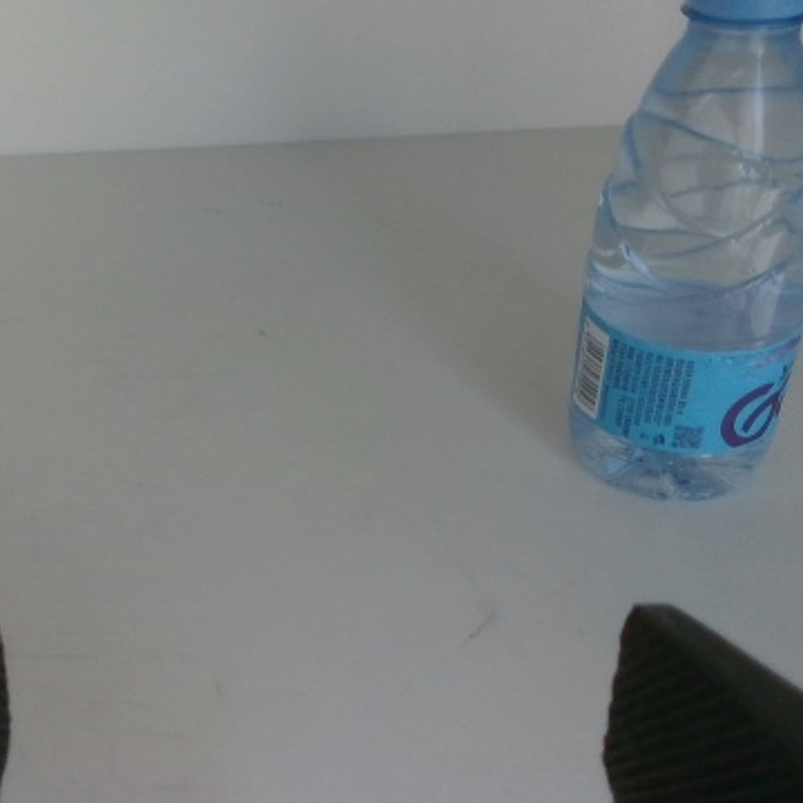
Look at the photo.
The bottle, left or right of the fingertips, and how much in millimetres?
Right by 118 millimetres.

How much up-down offset separates the bottle from the TCP's approach line in the tool frame in millimetres?
Up by 14 millimetres.

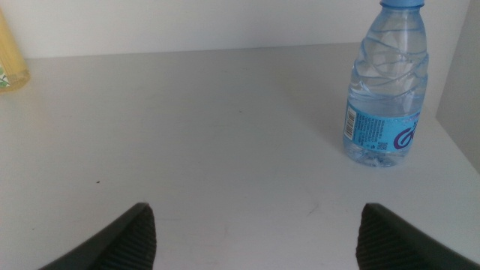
The bottle at (387, 87), left or right of the fingertips, and how much in millimetres?
Right by 117 millimetres.

How much up-down offset separates the bottle at (387, 87) from the TCP's approach line in the tool frame in millimetres?
Up by 9 millimetres.

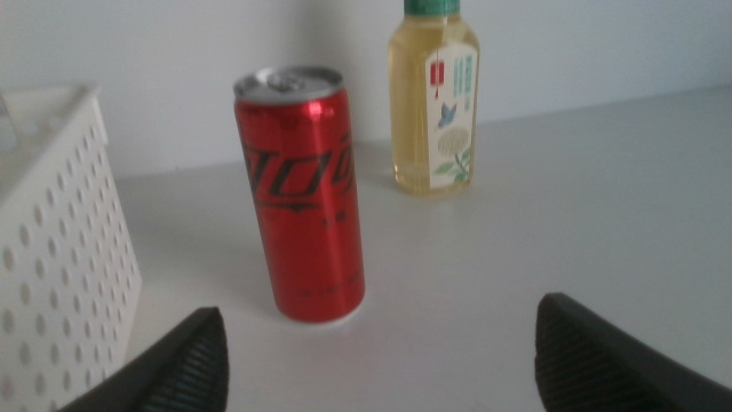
The bottle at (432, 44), left or right of the fingertips, and how much in millimetres?
Right by 44 millimetres.

How much up-down offset separates the slim red soda can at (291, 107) from the TCP's approach line in the tool frame in millimetres?
Up by 32 millimetres.

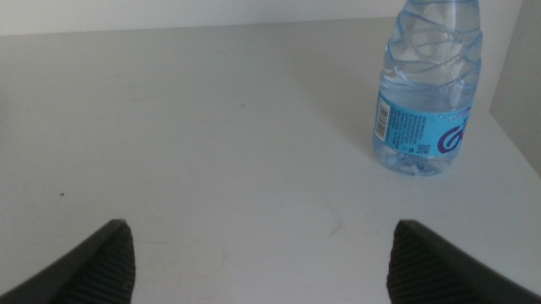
The bottle at (432, 61), left or right of the fingertips, and how much in millimetres?
Right by 118 millimetres.

How much up-down offset separates the bottle at (432, 61) from the TCP's approach line in the tool frame in millimetres?
Up by 18 millimetres.

